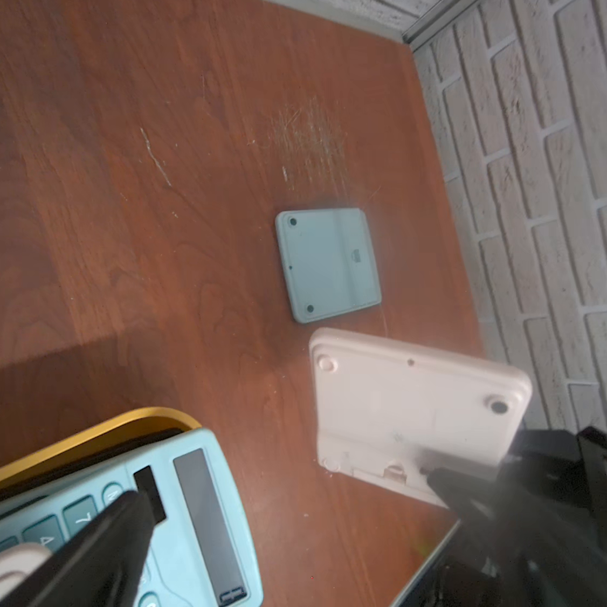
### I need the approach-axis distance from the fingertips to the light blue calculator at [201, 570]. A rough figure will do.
7 centimeters

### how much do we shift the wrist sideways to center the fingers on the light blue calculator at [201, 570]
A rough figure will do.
left by 8 centimeters

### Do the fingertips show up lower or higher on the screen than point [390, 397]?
lower

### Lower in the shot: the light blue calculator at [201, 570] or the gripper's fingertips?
the light blue calculator at [201, 570]

